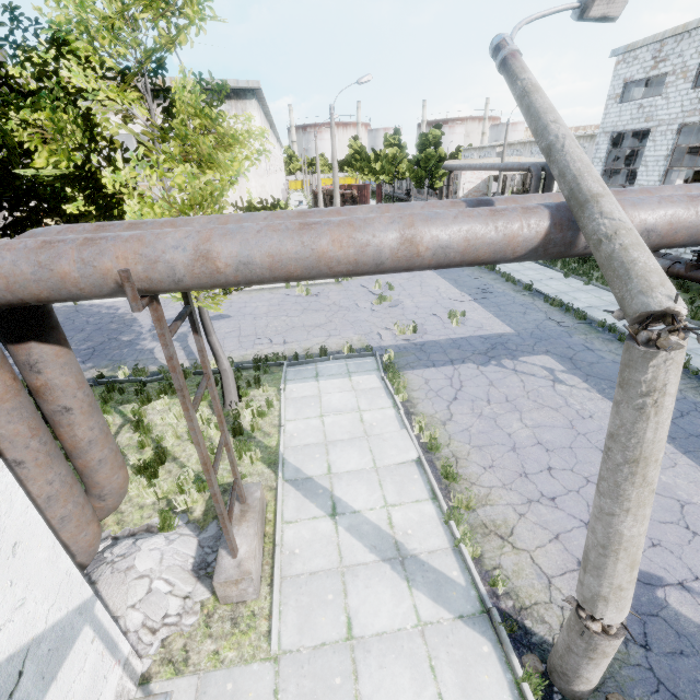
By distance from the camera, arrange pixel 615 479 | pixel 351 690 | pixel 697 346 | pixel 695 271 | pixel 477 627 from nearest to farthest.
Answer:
pixel 615 479 < pixel 351 690 < pixel 477 627 < pixel 697 346 < pixel 695 271

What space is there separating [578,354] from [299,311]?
1102 cm

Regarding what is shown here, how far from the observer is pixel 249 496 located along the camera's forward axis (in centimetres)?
637

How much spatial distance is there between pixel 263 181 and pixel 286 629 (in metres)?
23.0

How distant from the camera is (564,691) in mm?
4230

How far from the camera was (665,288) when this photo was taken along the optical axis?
2721mm

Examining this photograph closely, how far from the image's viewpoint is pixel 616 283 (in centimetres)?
296

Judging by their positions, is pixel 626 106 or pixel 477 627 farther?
pixel 626 106

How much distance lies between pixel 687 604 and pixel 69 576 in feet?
26.3

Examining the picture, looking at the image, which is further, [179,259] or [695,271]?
[695,271]

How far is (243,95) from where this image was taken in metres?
20.0

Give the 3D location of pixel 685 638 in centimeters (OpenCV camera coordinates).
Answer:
(452, 388, 471)

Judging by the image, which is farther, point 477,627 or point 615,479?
point 477,627

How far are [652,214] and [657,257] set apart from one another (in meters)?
18.4

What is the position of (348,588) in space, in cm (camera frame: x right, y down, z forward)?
(-3, 373, 546)

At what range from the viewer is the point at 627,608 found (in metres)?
3.53

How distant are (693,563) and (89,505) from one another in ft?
29.7

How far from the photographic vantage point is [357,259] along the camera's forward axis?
330 cm

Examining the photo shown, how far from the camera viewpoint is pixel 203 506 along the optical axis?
6.92 metres

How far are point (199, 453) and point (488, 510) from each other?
5.27 metres

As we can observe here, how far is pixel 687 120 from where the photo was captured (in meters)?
18.3

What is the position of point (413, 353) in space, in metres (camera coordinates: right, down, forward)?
(2.20, 0.13, 12.02)

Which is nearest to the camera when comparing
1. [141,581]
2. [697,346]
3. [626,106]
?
[141,581]
